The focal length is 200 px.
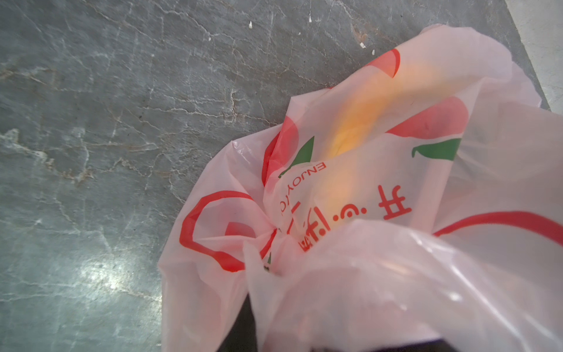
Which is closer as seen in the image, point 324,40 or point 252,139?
point 252,139

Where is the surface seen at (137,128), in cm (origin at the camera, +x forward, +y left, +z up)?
(11.7, 8.6, 2.2)

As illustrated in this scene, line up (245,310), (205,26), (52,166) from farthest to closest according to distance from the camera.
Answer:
(205,26)
(52,166)
(245,310)

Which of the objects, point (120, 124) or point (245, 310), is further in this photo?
point (120, 124)

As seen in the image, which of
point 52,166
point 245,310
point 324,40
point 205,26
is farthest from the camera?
point 324,40

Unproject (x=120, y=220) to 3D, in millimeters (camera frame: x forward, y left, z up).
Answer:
(114, 93, -29)

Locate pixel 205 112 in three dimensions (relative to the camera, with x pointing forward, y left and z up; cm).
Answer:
(13.3, 5.1, 3.4)

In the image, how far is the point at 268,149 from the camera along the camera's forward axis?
14.3 centimetres

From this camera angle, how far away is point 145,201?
11.9 centimetres

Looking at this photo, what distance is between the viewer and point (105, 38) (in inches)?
4.38

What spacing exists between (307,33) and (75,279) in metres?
0.216

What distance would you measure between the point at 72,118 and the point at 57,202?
42 mm

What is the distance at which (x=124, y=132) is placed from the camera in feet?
0.377

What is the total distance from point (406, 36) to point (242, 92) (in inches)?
7.68

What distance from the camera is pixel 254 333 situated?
0.061 metres

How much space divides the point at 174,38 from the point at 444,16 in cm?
30.7

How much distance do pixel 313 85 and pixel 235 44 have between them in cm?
6.7

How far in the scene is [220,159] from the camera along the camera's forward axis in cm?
13.4

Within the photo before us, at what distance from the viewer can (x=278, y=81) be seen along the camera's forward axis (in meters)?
0.153

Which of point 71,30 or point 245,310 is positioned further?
point 71,30

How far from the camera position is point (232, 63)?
0.139m

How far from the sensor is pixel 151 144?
0.394 feet

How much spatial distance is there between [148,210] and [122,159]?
3.1cm
